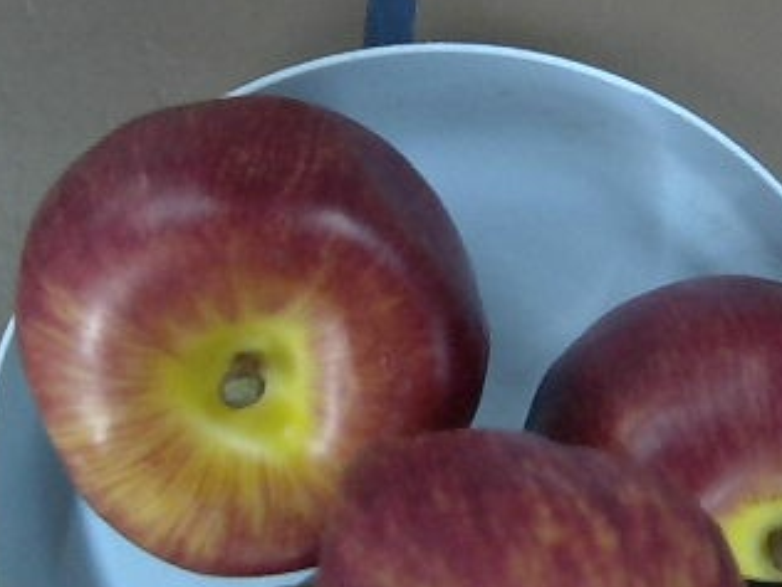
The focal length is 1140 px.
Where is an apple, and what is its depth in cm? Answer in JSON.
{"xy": [248, 303], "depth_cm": 16.8}
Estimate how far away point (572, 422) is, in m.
0.190
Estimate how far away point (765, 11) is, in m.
0.234
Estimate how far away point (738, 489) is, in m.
0.176
